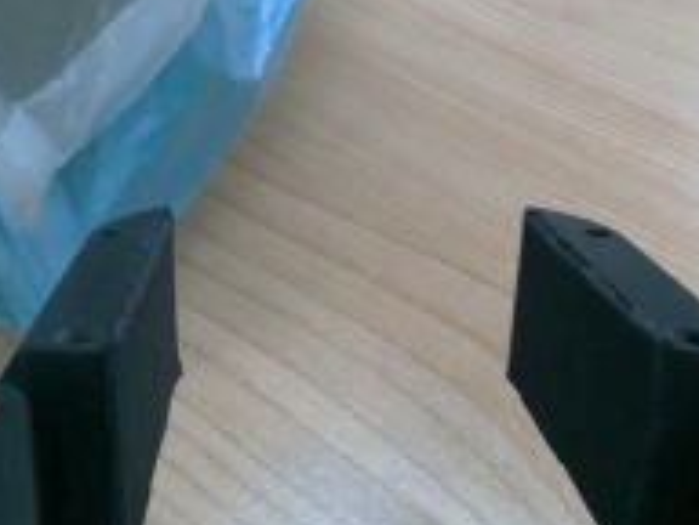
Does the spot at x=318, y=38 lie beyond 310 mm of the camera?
No.
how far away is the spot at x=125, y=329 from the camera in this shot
Roughly 74 mm.
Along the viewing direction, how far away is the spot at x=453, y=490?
Roughly 144 mm.
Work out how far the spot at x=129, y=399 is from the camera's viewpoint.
Roughly 75 mm.
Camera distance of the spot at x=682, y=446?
Roughly 77 mm.
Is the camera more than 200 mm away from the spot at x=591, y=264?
No.
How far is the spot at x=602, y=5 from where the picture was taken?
Roughly 240 mm.
